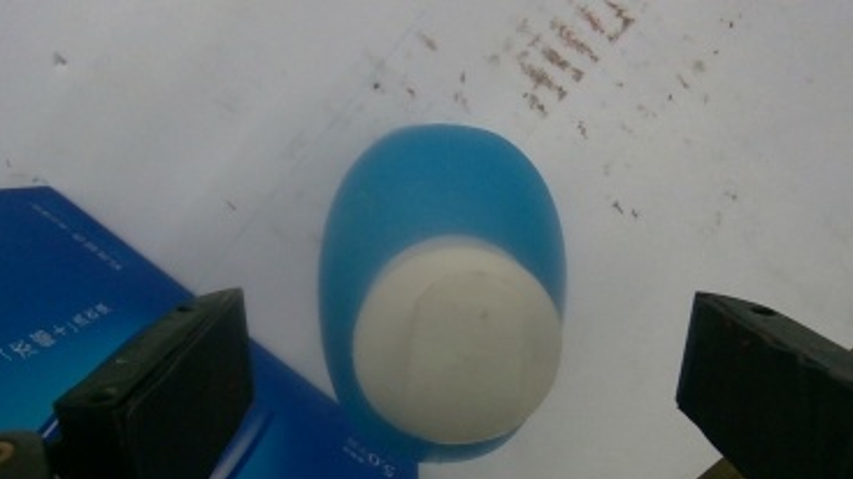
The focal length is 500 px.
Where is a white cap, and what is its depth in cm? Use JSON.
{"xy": [456, 342], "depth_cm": 7.0}
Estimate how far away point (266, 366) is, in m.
0.26
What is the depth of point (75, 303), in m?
0.20
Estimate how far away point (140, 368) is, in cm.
6.9
